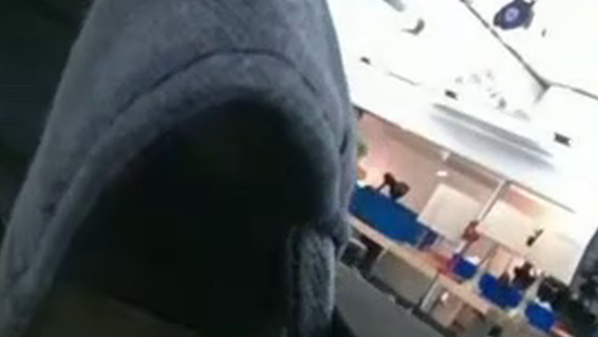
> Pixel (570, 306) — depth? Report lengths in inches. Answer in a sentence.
It's 154.2in away.
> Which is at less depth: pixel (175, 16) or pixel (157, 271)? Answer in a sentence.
The nearer one is pixel (175, 16).
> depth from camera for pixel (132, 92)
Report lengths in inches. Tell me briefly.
About 3.4in.
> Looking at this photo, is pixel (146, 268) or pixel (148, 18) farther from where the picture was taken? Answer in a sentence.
It's pixel (146, 268).
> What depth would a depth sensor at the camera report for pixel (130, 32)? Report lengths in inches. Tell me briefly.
About 3.6in.
